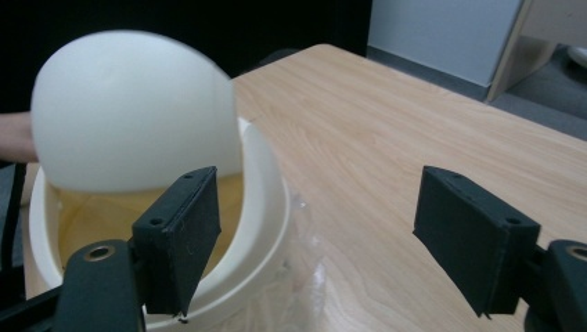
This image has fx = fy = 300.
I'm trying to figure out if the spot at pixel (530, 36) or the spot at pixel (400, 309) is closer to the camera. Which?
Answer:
spot at pixel (400, 309)
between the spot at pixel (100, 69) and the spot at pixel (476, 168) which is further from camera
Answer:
spot at pixel (476, 168)
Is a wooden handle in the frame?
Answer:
No.
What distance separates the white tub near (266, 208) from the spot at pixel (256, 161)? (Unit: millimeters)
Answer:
23
